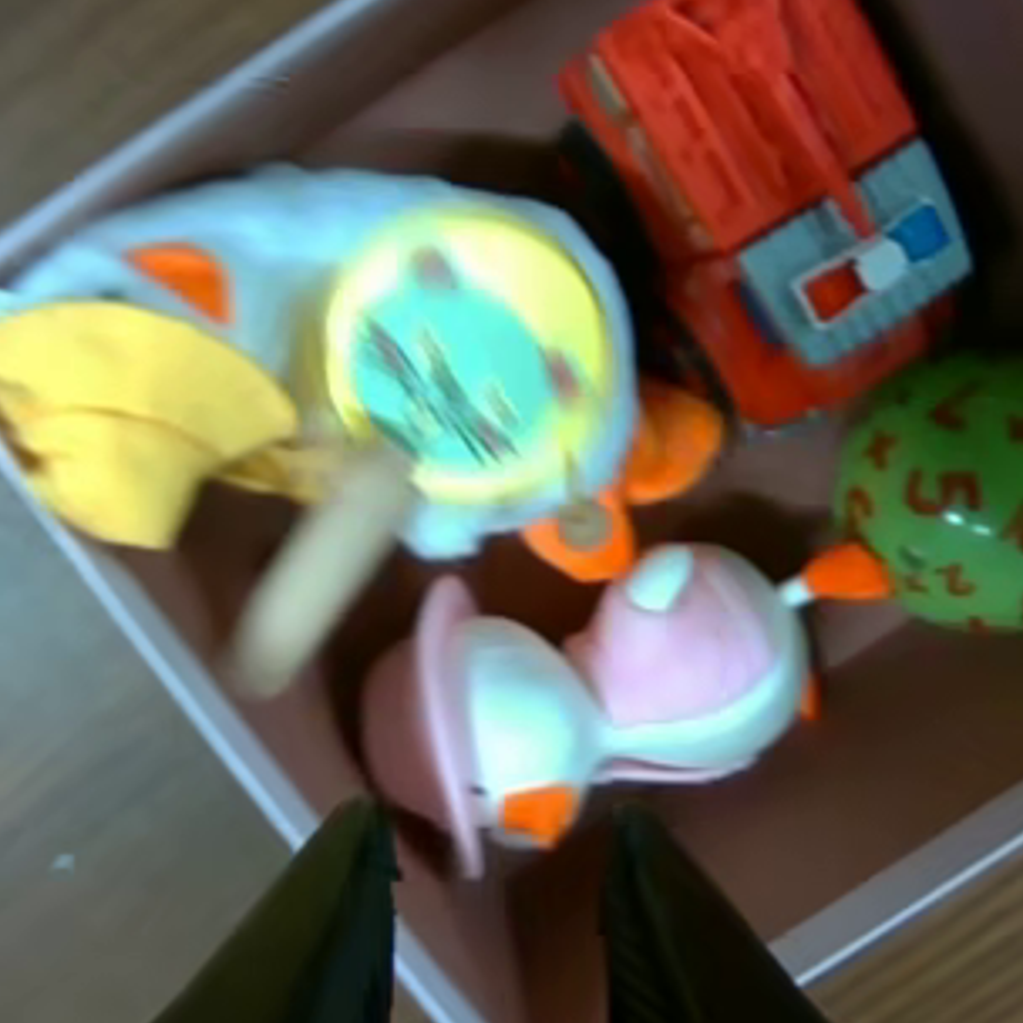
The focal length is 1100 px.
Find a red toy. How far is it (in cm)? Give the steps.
Position in the image: (731, 95)
Edges: (652, 237), (910, 112)
Apparent size = √((910 - 652)² + (237 - 112)²) = 287 px
Physical size ≈ 5.4 cm
Depth = focal length × physical size / apparent size = 1100 × 5.4 / 287 = 20.7 cm
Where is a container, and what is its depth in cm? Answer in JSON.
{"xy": [980, 731], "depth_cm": 23.3}
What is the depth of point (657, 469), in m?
0.249
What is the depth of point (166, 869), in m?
0.288
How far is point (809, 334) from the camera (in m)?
0.206
